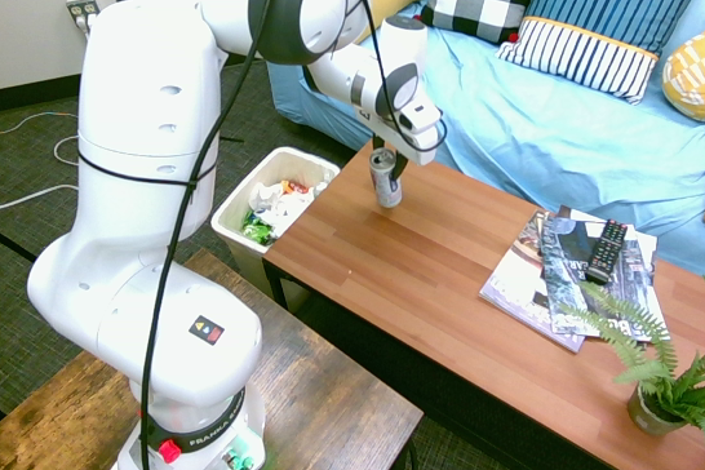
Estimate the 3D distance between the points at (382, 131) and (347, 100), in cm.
18.6
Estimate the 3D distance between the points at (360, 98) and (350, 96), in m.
0.019
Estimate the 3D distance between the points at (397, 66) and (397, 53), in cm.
2.5
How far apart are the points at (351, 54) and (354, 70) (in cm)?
3.0
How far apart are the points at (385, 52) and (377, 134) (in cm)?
25.5
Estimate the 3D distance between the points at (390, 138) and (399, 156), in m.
0.042
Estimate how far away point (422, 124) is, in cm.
90.2
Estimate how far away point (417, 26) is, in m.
0.830
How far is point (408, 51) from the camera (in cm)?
82.6
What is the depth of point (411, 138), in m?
0.946
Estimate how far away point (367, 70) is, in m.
0.799
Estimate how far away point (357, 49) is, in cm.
82.8
